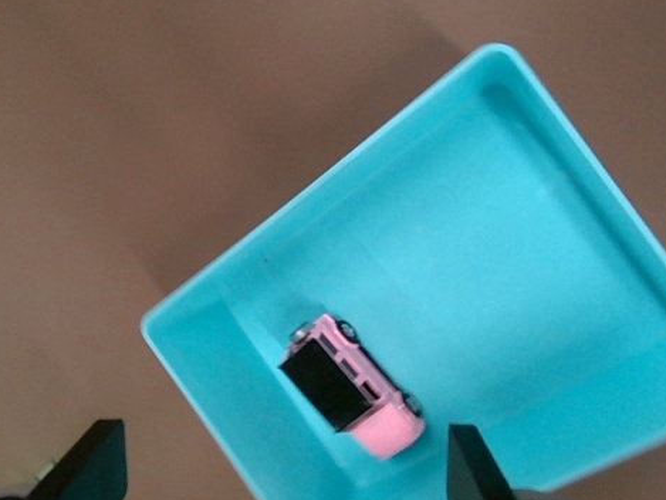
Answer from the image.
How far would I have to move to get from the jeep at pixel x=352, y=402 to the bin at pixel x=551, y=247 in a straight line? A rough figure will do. 19 cm.
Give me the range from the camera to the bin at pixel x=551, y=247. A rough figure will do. 40 cm.
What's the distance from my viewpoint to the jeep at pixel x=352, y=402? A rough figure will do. 42 cm.
